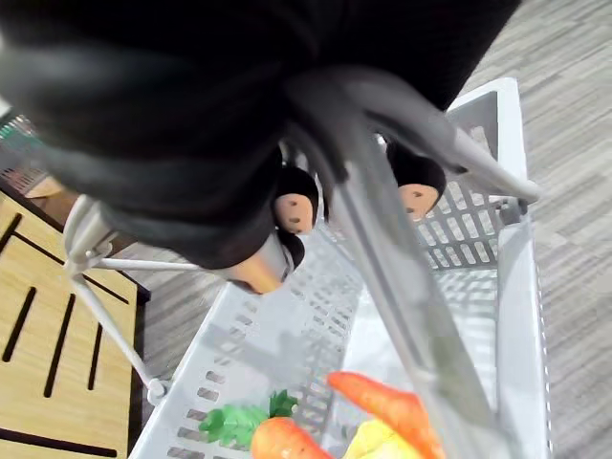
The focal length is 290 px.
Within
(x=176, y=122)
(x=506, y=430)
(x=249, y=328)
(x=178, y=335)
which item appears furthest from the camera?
(x=178, y=335)

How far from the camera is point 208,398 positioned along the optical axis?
23.9cm

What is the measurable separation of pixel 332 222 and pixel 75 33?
2.08 inches

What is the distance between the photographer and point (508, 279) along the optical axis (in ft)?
0.446

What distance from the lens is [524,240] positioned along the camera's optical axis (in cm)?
13.9

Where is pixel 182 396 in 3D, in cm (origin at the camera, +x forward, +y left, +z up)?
(22.5, 9.0, -12.1)

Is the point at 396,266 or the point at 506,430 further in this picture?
the point at 506,430

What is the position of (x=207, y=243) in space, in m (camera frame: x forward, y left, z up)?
(0.072, 0.022, -0.001)

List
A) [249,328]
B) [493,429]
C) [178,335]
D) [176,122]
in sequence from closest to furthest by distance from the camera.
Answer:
1. [176,122]
2. [493,429]
3. [249,328]
4. [178,335]

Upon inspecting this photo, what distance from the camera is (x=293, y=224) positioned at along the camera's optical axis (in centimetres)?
10.4

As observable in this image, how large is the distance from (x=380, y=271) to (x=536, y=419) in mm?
93

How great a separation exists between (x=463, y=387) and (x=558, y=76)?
1438mm

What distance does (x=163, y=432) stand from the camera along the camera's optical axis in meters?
0.213

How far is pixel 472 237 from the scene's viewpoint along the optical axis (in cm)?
30.4

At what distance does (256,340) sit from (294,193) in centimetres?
22.3

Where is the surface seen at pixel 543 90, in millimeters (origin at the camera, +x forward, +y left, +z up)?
(1001, -855, 526)

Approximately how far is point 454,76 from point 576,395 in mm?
702

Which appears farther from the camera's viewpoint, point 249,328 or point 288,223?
point 249,328

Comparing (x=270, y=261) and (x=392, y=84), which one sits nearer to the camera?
(x=392, y=84)

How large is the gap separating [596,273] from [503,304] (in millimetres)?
712

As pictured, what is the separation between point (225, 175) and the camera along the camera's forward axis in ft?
0.196

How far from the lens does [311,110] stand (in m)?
0.057

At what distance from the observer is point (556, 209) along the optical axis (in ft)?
2.386
